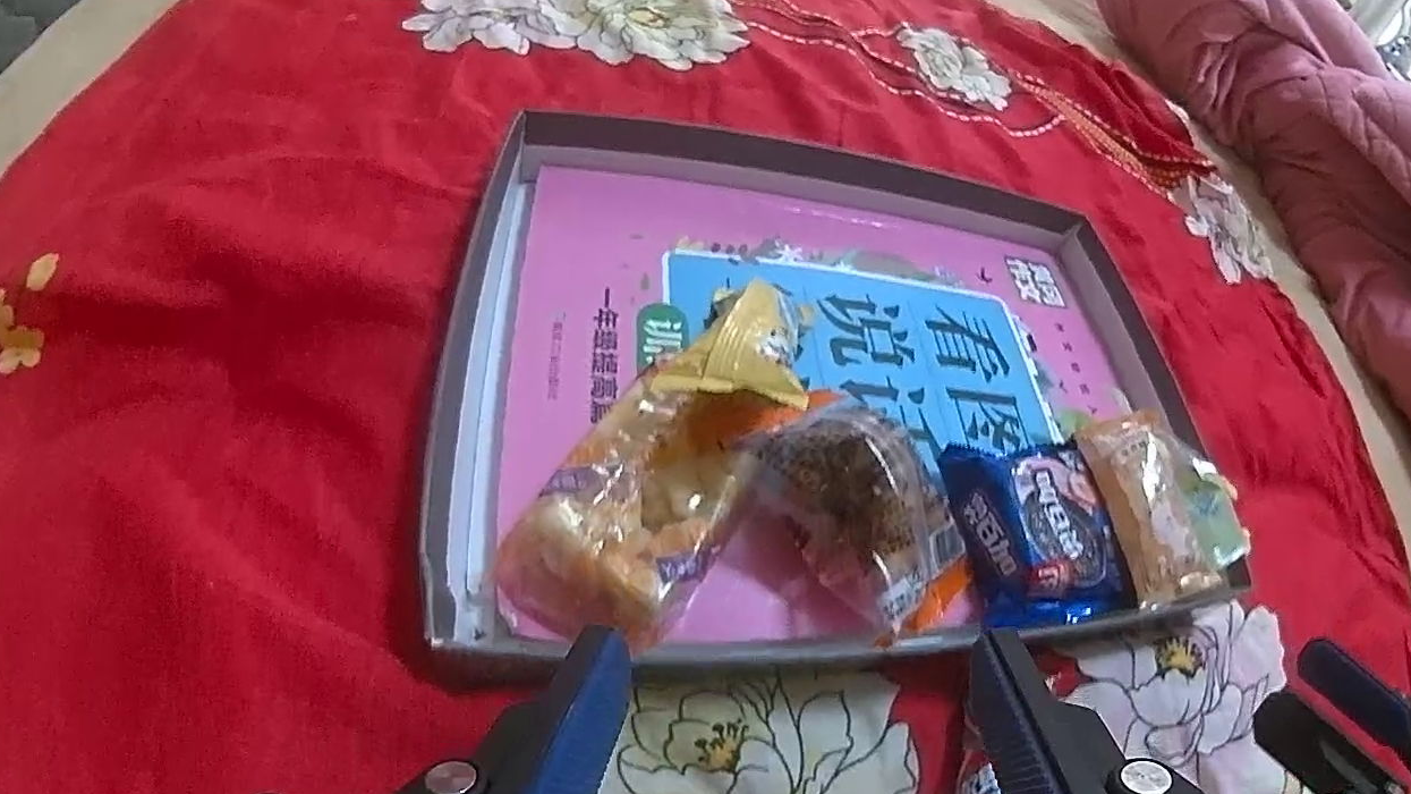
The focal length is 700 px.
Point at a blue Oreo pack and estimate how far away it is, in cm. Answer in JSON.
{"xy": [1031, 518], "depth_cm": 23.0}
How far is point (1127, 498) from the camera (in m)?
0.238
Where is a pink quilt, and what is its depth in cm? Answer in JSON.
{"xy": [1246, 52], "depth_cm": 57.9}
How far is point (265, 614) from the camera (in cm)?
13.9
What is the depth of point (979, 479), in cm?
24.0
